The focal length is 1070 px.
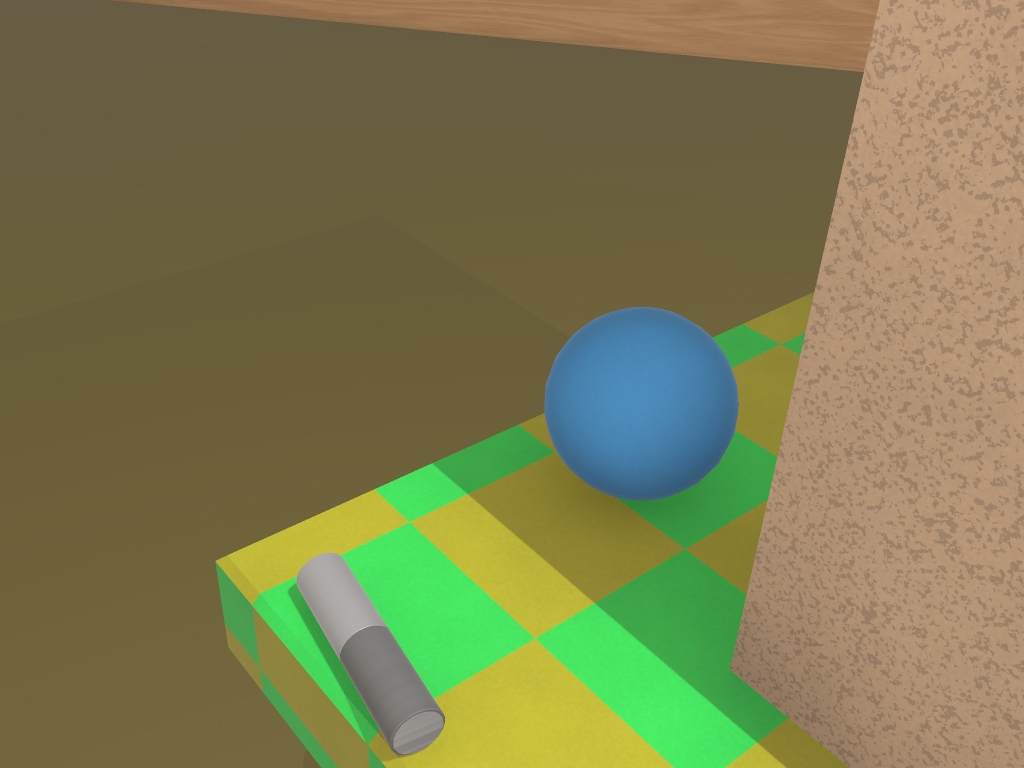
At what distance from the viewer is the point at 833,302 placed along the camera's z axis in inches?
6.17

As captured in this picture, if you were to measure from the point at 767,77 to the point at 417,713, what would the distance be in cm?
357.7

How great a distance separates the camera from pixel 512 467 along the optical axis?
25.3 centimetres

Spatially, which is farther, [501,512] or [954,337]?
[501,512]

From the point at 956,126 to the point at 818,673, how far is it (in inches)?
3.81

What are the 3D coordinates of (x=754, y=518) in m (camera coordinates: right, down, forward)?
(0.054, 0.030, 0.241)

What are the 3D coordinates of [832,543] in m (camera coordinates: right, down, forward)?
(0.051, 0.026, 0.173)

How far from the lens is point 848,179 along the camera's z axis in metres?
0.15

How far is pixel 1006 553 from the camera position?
0.484ft

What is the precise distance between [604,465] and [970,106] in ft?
0.37

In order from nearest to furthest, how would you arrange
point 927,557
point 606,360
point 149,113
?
1. point 927,557
2. point 606,360
3. point 149,113

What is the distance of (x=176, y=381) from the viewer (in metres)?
1.90

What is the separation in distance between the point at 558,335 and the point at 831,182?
1099 mm

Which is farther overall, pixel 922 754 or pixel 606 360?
pixel 606 360

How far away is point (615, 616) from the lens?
21.4 cm

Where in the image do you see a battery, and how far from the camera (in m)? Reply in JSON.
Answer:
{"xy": [370, 655], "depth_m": 0.190}

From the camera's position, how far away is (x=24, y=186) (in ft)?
8.38

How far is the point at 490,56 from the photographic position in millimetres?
3557
